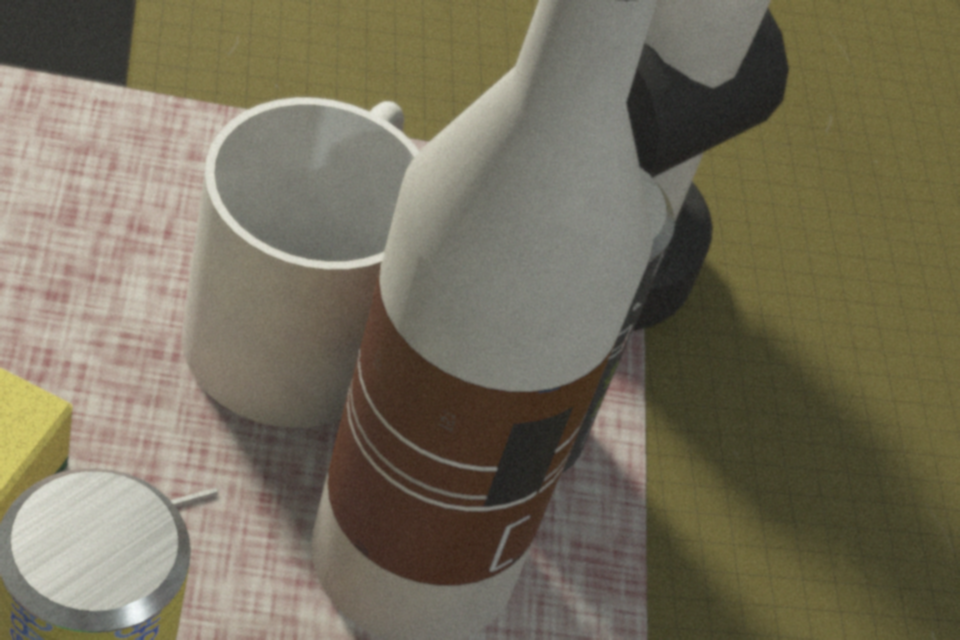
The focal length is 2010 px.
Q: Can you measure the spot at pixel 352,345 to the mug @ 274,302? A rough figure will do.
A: 38 mm.
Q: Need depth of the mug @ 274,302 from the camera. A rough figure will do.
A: 700 mm.
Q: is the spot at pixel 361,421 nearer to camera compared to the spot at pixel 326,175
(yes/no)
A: Yes.
